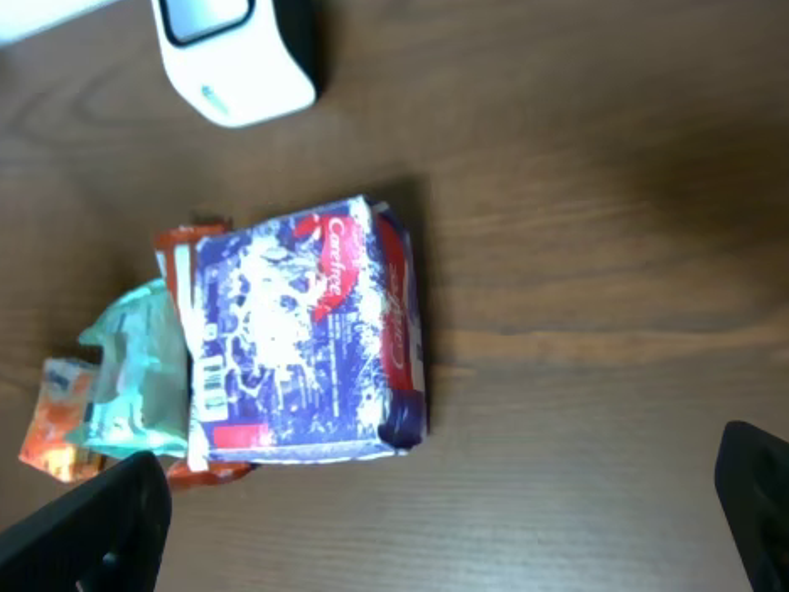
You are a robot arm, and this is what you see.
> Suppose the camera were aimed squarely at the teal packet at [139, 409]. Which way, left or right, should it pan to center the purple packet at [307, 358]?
Right.
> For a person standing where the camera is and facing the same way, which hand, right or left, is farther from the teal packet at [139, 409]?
Right.
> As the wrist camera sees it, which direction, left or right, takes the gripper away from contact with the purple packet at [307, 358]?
Right.
